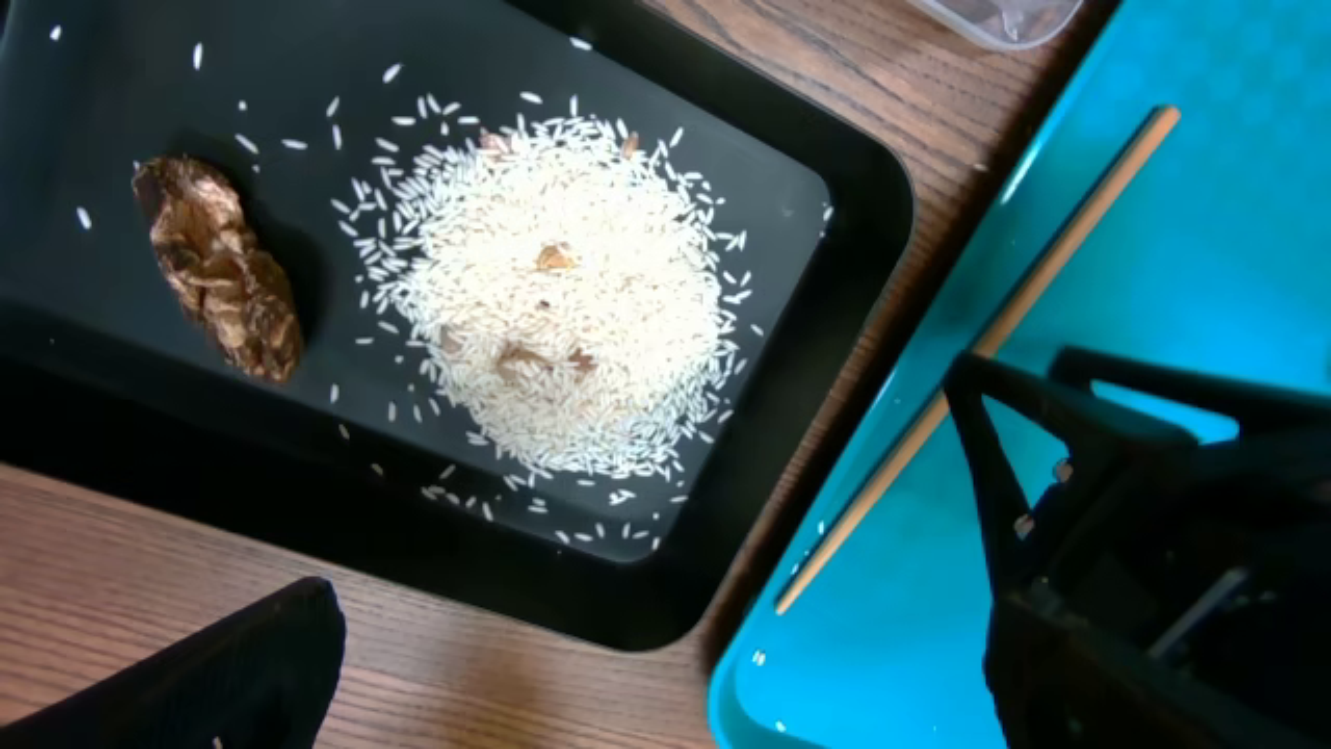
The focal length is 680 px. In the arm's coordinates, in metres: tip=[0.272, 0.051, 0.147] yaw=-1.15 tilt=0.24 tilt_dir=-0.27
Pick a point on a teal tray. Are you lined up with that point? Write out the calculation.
Teal tray: at (1190, 290)
Where the gripper would land: (601, 358)
Error right in the picture ~ 0.235 m
Error up in the picture ~ 0.022 m
Picture right, in the arm's axes = (cos(yaw), sin(yaw)) = (cos(-1.15), sin(-1.15)) = (0.408, -0.913)
Picture up, in the arm's axes = (-sin(yaw), cos(yaw)) = (0.913, 0.408)
Move = error right * picture right + error up * picture up = 0.235 * (0.408, -0.913) + 0.022 * (0.913, 0.408) = (0.116, -0.206) m
New position = tip + move = (0.272, 0.051) + (0.116, -0.206) = (0.388, -0.155) m
Distance to move = sqrt(0.116**2 + (-0.206)**2) = 0.236 m
Lined up (within 0.02 m)? 0.236 >= 0.02, so no
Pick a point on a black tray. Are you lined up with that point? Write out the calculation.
Black tray: at (136, 419)
Where the gripper would land: (601, 358)
Error right in the picture ~ -0.152 m
Error up in the picture ~ -0.016 m
Picture right, in the arm's axes = (cos(yaw), sin(yaw)) = (cos(-1.15), sin(-1.15)) = (0.408, -0.913)
Picture up, in the arm's axes = (-sin(yaw), cos(yaw)) = (0.913, 0.408)
Move = error right * picture right + error up * picture up = -0.152 * (0.408, -0.913) + (-0.016) * (0.913, 0.408) = (-0.077, 0.132) m
New position = tip + move = (0.272, 0.051) + (-0.077, 0.132) = (0.195, 0.183) m
Distance to move = sqrt((-0.077)**2 + 0.132**2) = 0.153 m
Lined up (within 0.02 m)? 0.153 >= 0.02, so no
